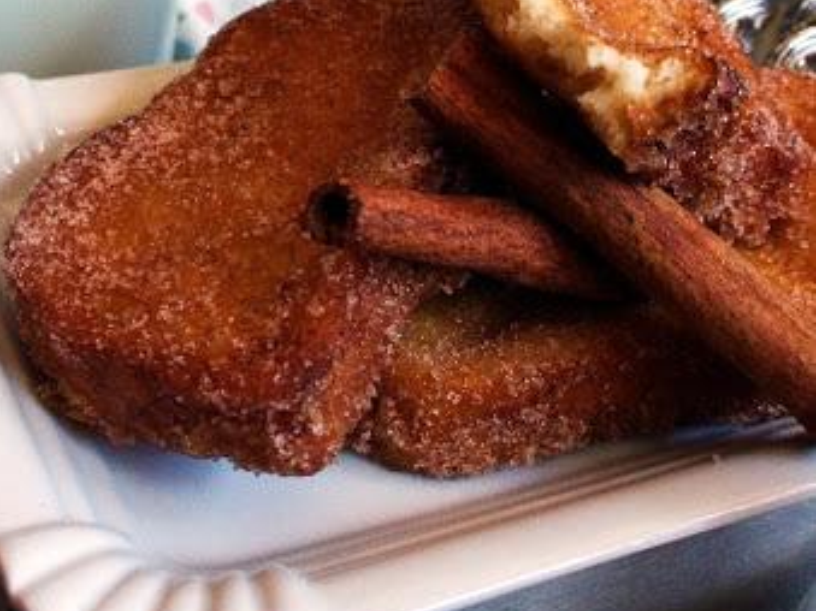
Operator: How wide do my fingers need to spread to hold the cinnamon stick seen at (458, 236)?
Robot: 1.2cm
Operator: Estimate depth: the fried bread slice seen at (227, 241).
Robot: 44.6cm
